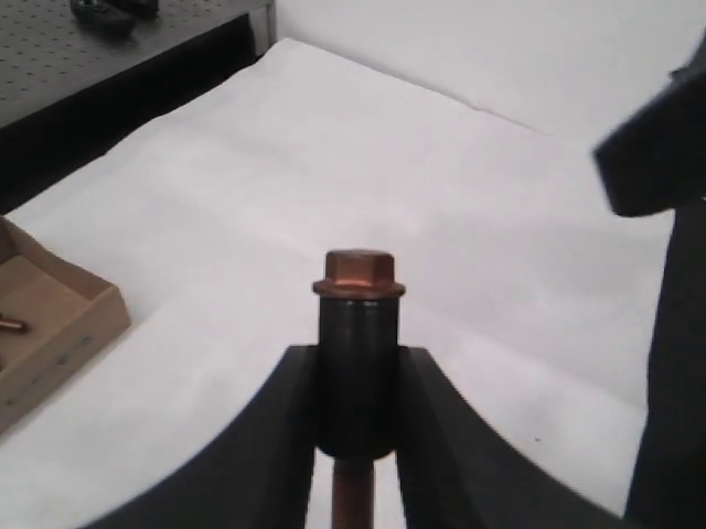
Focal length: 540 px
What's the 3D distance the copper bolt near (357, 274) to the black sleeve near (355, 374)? 2 cm or so.
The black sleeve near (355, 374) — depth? 11 cm from the camera.
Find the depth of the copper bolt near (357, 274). I'd say 11 cm.
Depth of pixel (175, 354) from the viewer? Looks like 44 cm.
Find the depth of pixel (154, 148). Somewhere near 62 cm.
